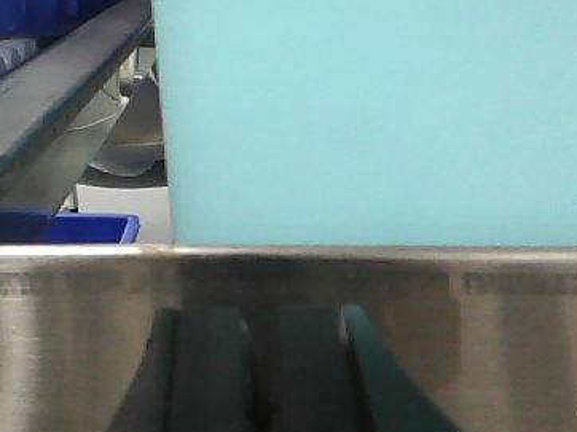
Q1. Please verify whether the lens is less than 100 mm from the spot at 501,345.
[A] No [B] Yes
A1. [A]

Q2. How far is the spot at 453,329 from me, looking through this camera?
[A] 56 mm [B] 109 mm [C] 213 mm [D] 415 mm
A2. [C]

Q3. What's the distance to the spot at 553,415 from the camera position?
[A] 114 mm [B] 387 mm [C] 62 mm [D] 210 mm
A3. [D]

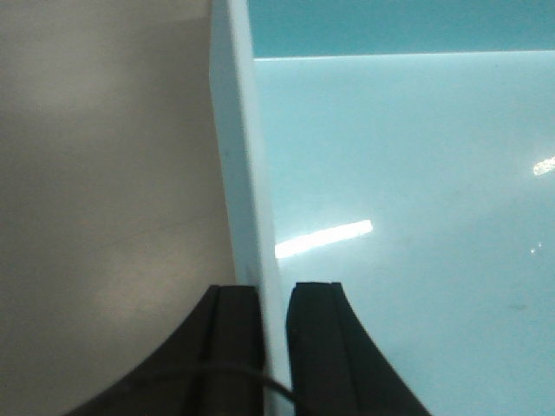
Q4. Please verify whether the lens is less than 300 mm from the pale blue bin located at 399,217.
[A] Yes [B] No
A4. [A]

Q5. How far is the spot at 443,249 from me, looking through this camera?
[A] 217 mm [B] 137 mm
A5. [A]

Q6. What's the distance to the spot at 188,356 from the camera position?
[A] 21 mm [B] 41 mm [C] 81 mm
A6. [C]

